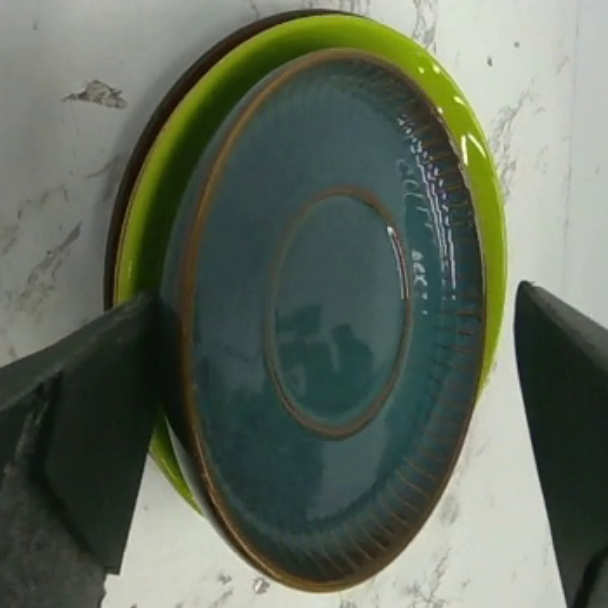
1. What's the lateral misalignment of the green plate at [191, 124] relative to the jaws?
left: 3.3 centimeters
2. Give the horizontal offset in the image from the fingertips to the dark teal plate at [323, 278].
left: 0.5 centimeters
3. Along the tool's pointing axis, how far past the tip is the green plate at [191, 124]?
roughly 3.3 centimeters
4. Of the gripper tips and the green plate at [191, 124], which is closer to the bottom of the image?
the gripper tips
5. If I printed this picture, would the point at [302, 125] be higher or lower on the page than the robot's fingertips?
higher
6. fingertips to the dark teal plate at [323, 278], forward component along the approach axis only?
roughly 2.7 centimeters
